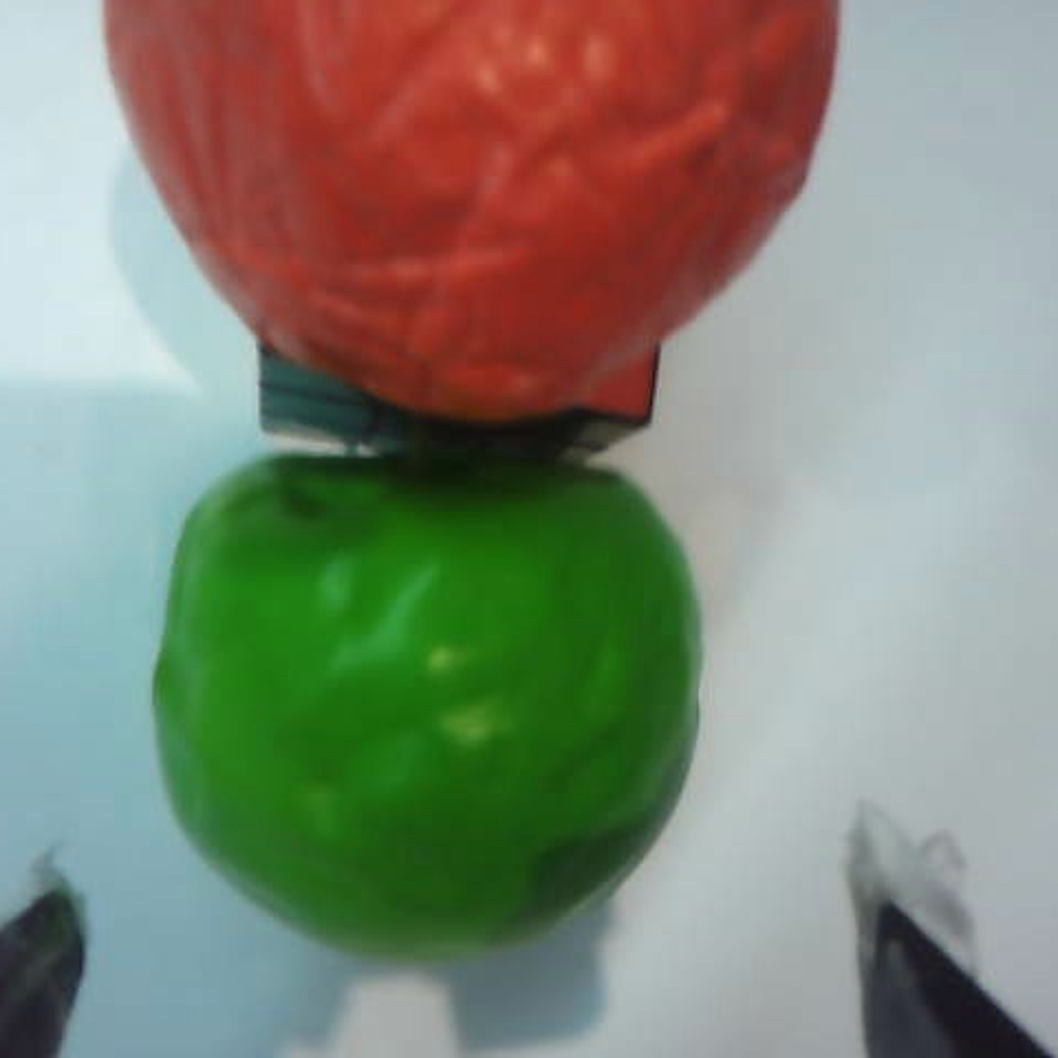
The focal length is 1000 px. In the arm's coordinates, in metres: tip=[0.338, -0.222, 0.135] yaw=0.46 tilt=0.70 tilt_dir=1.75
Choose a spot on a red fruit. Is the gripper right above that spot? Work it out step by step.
Red fruit: at (461, 203)
Where the gripper would land: (431, 884)
Gap right in the picture ≈ -0.006 m (measured in the arm's xy plane; from this camera angle, the point appears right of the landing spot)
Gap up in the picture ≈ 0.060 m
Picture right, in the arm's axes = (cos(yaw), sin(yaw)) = (cos(0.46), sin(0.46)) = (0.896, 0.444)
Picture up, in the arm's axes = (-sin(yaw), cos(yaw)) = (-0.444, 0.896)
Move = gap right * picture right + gap up * picture up = -0.006 * (0.896, 0.444) + 0.060 * (-0.444, 0.896) = (-0.032, 0.051) m
Goal = tip + move = (0.338, -0.222) + (-0.032, 0.051) = (0.306, -0.171) m
Distance to move = sqrt((-0.032)^2 + 0.051^2) = 0.060 m
Lined up (within 0.02 m)? 0.060 >= 0.02, so no
